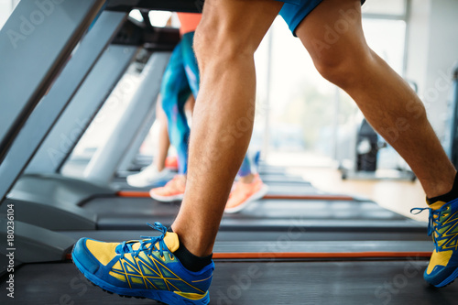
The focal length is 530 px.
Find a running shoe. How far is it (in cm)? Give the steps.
Pixel: (148, 177)
Endpoints: (127, 181), (169, 172)
Apparent size = √((169 - 127)² + (181 - 172)²) = 43 px
Actual size ≈ 24.0 cm
Distance from the camera = focal length · actual size / apparent size = 530 · 24.0 / 43 = 295.8 cm
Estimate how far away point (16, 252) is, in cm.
149.6
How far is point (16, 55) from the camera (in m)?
1.462
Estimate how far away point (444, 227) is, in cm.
143.4
